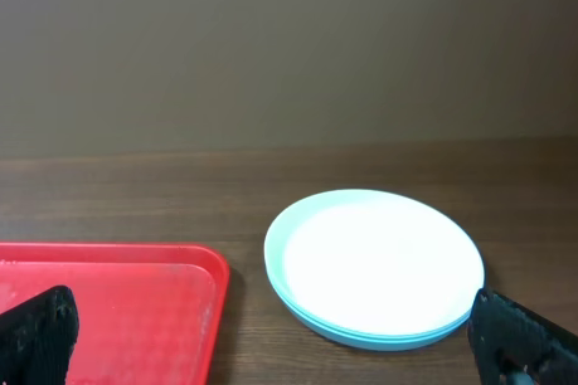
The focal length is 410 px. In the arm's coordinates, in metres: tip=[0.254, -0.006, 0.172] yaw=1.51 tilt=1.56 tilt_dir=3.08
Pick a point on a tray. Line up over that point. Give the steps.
Tray: pixel (149, 288)
Spot straight below the gripper: below the image
Error right in the image ≈ -0.119 m
Error up in the image ≈ 0.206 m
Image right, in the arm's axes = (cos(yaw), sin(yaw)) = (cos(1.51), sin(1.51)) = (0.061, 0.998)
Image up, in the arm's axes = (-sin(yaw), cos(yaw)) = (-0.998, 0.061)
Move = error right * image right + error up * image up = -0.119 * (0.061, 0.998) + 0.206 * (-0.998, 0.061) = (-0.213, -0.106) m
Target = tip + move = (0.254, -0.006) + (-0.213, -0.106) = (0.041, -0.112) m
Length of the move = sqrt((-0.213)^2 + (-0.106)^2) = 0.238 m
Lined up already (within 0.02 m)? 0.238 >= 0.02, so no
